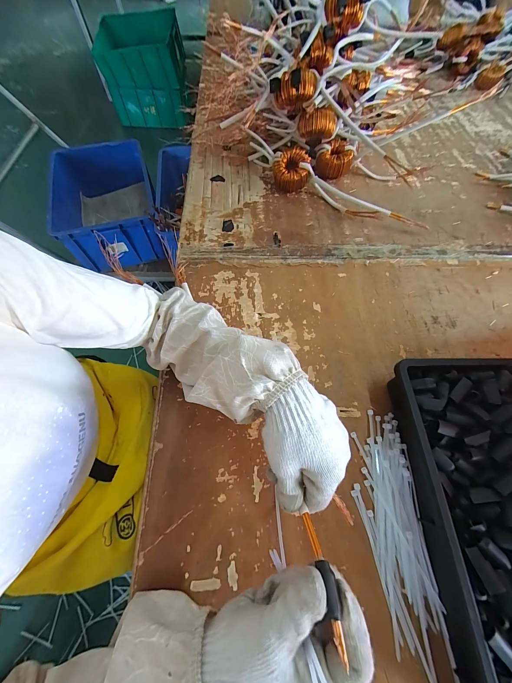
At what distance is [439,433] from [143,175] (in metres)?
1.806

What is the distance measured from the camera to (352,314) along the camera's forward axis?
16.74 inches

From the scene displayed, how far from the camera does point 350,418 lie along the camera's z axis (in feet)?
1.156

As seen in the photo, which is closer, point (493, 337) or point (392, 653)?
point (392, 653)

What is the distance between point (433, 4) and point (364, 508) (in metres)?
2.078

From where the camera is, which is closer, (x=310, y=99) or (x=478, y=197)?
(x=310, y=99)

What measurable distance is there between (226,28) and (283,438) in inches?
28.51

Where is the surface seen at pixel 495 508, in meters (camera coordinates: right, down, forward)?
(0.251, 0.175, 0.257)

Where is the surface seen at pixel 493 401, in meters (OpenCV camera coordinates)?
(0.292, 0.073, 0.301)

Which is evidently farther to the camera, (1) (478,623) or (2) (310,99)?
(2) (310,99)

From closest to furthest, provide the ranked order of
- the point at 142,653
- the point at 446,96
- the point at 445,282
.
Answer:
the point at 142,653 < the point at 445,282 < the point at 446,96

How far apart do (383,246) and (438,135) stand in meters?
0.515

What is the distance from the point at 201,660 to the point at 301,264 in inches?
19.83

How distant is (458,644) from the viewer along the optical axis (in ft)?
0.809

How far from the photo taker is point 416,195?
0.571m

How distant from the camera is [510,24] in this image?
34.26 inches

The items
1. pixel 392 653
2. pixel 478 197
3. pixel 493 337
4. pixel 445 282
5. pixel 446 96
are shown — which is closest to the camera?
pixel 392 653

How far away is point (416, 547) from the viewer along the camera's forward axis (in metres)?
0.284

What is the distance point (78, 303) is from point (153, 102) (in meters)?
2.576

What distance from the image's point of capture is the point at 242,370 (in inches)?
8.76

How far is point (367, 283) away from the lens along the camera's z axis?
17.94 inches

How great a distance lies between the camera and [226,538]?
291mm

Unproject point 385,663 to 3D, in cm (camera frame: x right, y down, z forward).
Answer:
(13.2, 33.0, 25.1)
